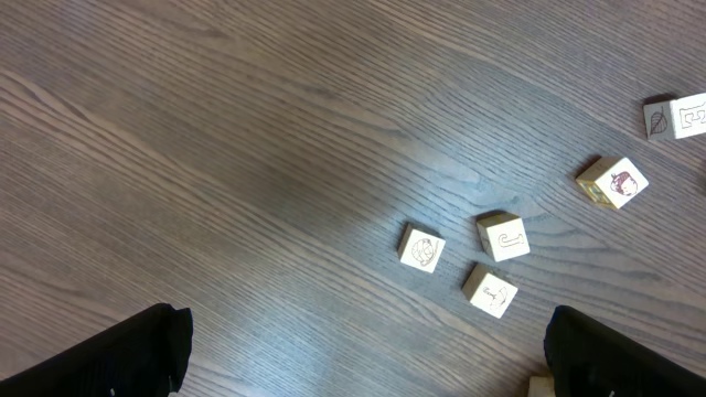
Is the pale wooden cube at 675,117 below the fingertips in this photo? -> No.
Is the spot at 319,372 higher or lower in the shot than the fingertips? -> Lower.
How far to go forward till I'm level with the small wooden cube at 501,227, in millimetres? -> 179 millimetres.
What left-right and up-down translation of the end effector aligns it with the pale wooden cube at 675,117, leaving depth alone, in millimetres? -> 246 millimetres to the right and 9 millimetres up.
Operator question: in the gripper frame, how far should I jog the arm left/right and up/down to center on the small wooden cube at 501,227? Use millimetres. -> 119 millimetres to the right and 76 millimetres down.
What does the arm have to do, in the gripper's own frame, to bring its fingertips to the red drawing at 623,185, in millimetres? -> 212 millimetres to the right, 41 millimetres down and 186 millimetres forward.
